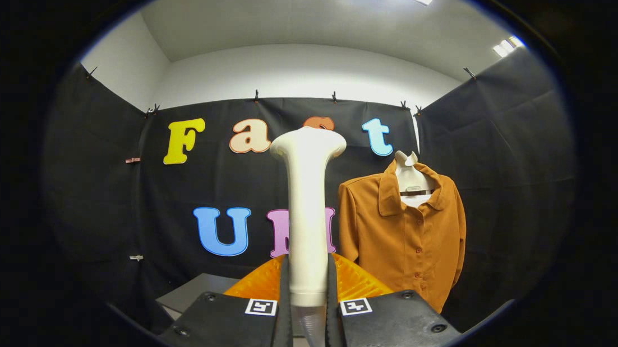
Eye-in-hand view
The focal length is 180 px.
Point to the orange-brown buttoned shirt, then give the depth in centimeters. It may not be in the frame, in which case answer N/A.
(x=401, y=237), 40cm
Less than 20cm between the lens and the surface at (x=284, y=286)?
Yep.
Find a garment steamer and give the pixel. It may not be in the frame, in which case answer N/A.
(x=306, y=213)
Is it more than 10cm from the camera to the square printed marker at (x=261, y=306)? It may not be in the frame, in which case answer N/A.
Nope.
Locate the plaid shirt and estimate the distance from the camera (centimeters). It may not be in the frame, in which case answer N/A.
N/A
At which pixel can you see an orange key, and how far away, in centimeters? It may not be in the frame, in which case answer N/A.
N/A
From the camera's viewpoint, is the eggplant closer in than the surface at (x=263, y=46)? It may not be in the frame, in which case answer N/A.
N/A
